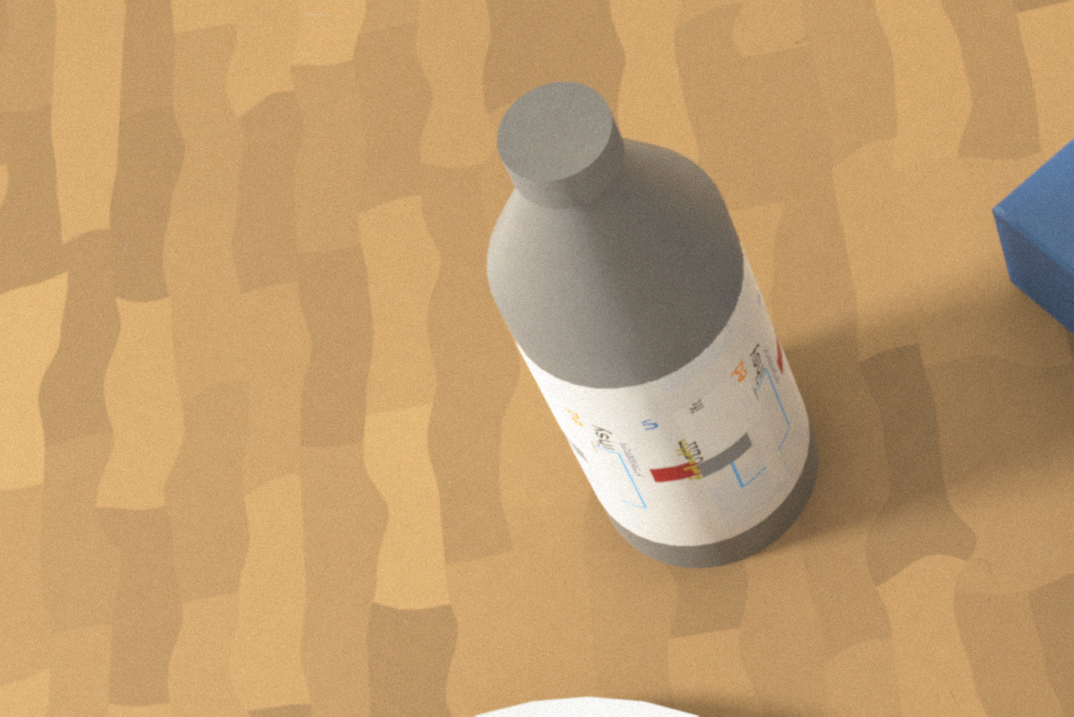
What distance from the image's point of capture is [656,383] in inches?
32.61

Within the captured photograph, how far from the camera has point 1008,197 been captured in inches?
35.57

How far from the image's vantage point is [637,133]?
3.295 feet

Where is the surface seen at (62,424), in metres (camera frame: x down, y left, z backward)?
(0.021, 0.153, -1.006)

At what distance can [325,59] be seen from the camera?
1054 millimetres

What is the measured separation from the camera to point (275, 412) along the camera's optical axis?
3.238ft

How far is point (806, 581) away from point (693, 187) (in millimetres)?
146

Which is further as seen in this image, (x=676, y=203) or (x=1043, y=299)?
(x=1043, y=299)

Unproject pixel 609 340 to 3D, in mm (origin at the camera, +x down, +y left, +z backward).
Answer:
(-5, -19, -811)

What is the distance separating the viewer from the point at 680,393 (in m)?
0.836

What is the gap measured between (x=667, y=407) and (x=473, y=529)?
126 millimetres

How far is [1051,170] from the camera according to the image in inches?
35.60

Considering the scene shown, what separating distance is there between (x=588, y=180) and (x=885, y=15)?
0.824ft

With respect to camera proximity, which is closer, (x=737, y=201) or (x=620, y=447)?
(x=620, y=447)

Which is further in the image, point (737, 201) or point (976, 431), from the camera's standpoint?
point (737, 201)

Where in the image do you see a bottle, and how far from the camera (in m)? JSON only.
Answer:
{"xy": [647, 334], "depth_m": 0.811}

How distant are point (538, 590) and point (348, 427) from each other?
0.292 feet

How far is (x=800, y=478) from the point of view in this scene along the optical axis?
0.911m
